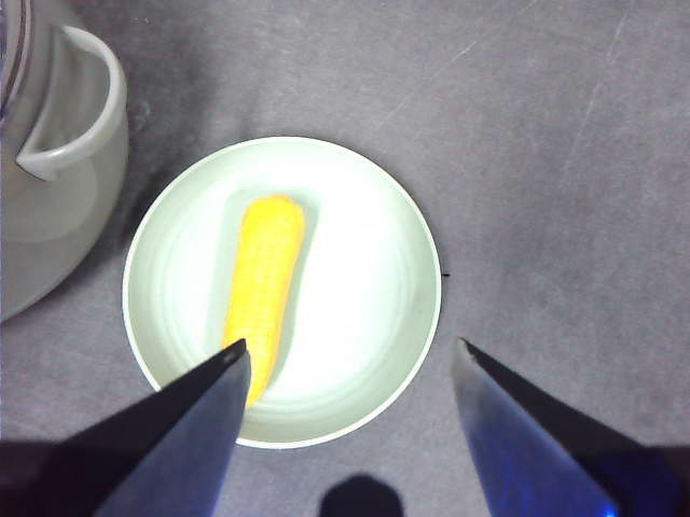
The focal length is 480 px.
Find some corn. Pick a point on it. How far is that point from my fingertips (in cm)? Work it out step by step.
Where the fingertips would meet: pixel (353, 350), depth ≈ 13.4 cm
Corn: pixel (272, 232), depth ≈ 30.1 cm
Ahead = object depth − fingertip depth = 30.1 − 13.4 = 16.7 cm
Right of the fingertips ≈ -5.1 cm
Down from the fingertips ≈ -4.2 cm
Total distance = √(ahead² + right² + down²) = √(16.7² + (-5.1)² + (-4.2)²) = 18.0 cm
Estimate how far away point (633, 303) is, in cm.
34.9
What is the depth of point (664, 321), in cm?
34.7
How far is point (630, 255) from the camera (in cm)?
35.7
